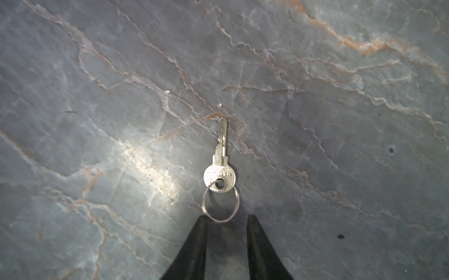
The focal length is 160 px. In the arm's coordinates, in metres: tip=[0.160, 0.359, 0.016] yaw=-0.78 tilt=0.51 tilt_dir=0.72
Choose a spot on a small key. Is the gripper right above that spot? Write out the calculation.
Small key: at (219, 170)
Going straight down, the gripper lands at: (224, 219)
Error right in the picture ~ -0.003 m
Error up in the picture ~ 0.029 m
Picture right, in the arm's axes = (cos(yaw), sin(yaw)) = (cos(-0.78), sin(-0.78)) = (0.711, -0.703)
Picture up, in the arm's axes = (-sin(yaw), cos(yaw)) = (0.703, 0.711)
Move = error right * picture right + error up * picture up = -0.003 * (0.711, -0.703) + 0.029 * (0.703, 0.711) = (0.018, 0.023) m
New position = tip + move = (0.160, 0.359) + (0.018, 0.023) = (0.178, 0.382) m
Length of the move = sqrt(0.018**2 + 0.023**2) = 0.029 m
Lined up (within 0.02 m)? 0.029 >= 0.02, so no
